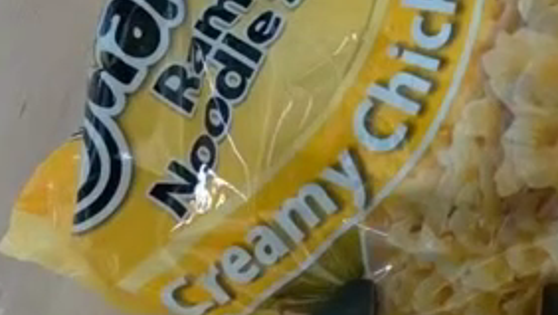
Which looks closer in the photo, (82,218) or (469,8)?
(469,8)

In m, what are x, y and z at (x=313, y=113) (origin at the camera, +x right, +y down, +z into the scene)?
(0.006, -0.007, 0.101)

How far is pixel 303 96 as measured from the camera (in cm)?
10.2

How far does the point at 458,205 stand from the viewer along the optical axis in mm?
94

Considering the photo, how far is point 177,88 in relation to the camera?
111mm

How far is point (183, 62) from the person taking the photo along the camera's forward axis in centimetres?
11.1

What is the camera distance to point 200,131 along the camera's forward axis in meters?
0.109

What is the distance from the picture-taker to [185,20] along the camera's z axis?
111mm

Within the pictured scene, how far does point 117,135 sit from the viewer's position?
0.374ft

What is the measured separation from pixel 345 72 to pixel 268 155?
1.8 cm

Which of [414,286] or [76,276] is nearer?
[414,286]

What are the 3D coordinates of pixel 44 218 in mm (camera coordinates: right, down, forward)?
(-43, 12, 129)

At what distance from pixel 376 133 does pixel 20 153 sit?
0.114 m

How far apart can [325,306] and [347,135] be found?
26 mm

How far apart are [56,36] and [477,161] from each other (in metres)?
0.139

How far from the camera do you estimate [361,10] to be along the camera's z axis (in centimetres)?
10.0

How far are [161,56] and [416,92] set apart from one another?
4.3cm

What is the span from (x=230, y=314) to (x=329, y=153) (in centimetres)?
3.3

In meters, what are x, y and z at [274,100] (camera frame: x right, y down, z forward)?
(0.000, -0.009, 0.104)

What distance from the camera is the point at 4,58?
0.196 m
